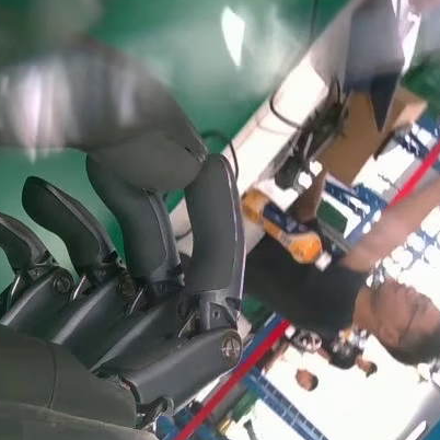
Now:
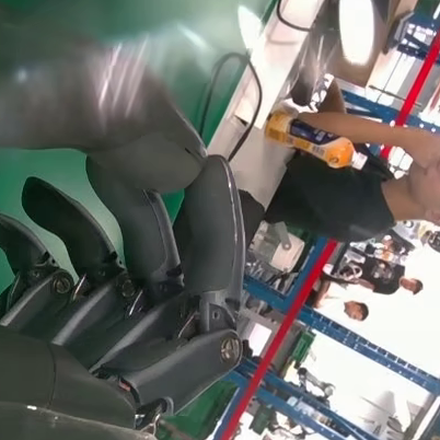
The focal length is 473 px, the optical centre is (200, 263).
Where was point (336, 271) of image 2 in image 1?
[296, 337]
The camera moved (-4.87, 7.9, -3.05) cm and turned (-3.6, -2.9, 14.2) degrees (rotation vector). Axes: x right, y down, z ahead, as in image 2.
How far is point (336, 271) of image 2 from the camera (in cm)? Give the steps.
Match in image 1: (296, 337)
Lens distortion: small
Without the rotation = (296, 337) rotated by (3.6, 2.9, -14.2) degrees = (332, 279)
Parallax in y = 279 - 271 = 8 px, too small to triangulate
Estimated depth: about 486.5 cm
